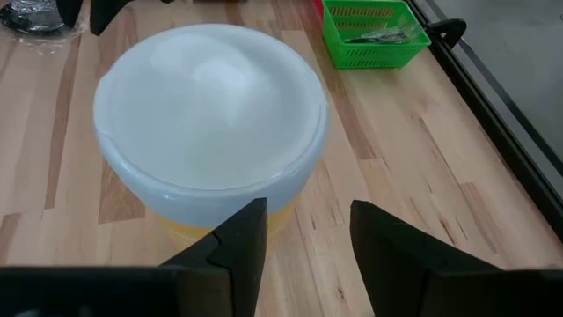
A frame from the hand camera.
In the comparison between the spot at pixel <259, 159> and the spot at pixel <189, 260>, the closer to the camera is the spot at pixel <189, 260>.
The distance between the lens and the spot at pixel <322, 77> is forty-five centimetres.
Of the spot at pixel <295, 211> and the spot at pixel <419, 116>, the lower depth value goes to the spot at pixel <295, 211>.
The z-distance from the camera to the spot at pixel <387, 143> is forty centimetres.
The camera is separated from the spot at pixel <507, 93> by one hundred eighty-seven centimetres.
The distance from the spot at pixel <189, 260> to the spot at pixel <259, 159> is six centimetres.
